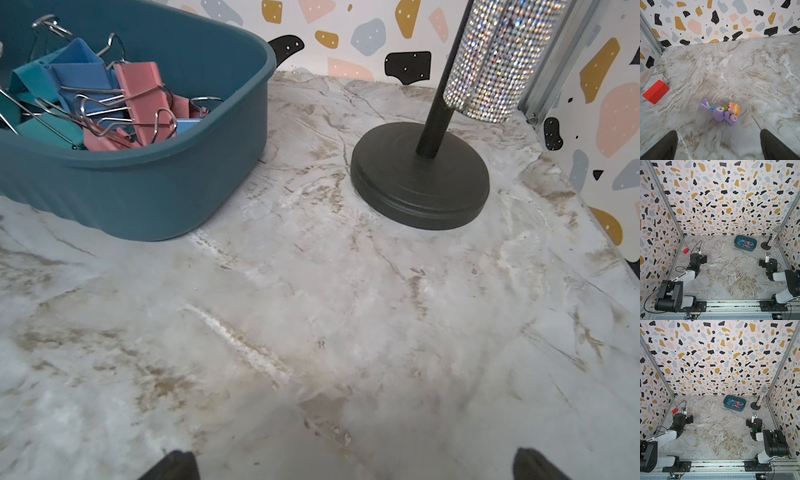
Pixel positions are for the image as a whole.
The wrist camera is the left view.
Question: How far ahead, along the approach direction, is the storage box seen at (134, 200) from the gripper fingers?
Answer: 10.3 cm.

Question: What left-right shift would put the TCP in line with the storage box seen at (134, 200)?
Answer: About 11.3 cm to the left.

